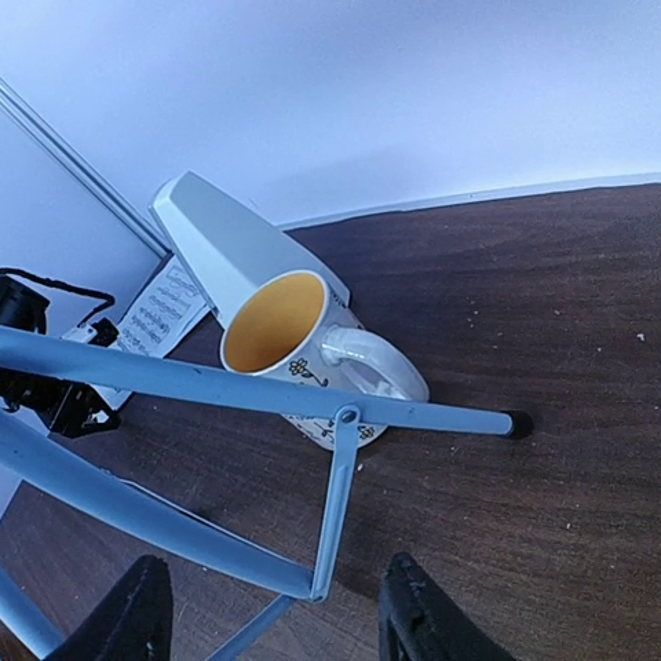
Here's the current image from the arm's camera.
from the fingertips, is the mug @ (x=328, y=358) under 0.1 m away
No
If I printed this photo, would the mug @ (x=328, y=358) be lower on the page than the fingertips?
No
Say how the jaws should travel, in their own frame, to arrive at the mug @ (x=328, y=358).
0.035 m right, then 0.042 m down, then 0.186 m forward
